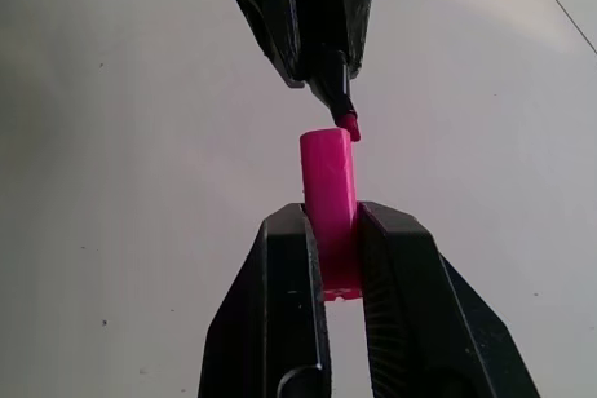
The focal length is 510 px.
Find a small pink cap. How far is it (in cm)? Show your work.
Pixel: (330, 195)
Opposite edges: (324, 129), (338, 296)
Span in pixels = √((338 − 324)² + (296 − 129)²) = 168 px
Actual span ≈ 3.3 cm
Distance = focal length × actual span / span in pixels = 510 × 3.3 / 168 = 10.0 cm
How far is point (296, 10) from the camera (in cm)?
12.3
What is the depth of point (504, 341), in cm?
6.4
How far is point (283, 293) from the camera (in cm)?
6.8
